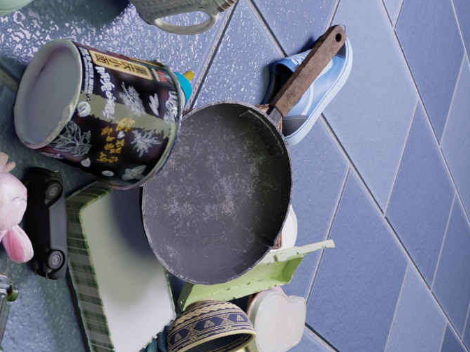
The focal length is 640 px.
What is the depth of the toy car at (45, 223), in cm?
62.9
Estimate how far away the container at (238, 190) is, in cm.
80.9
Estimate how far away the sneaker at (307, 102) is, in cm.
100.2
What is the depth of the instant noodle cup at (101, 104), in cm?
61.3
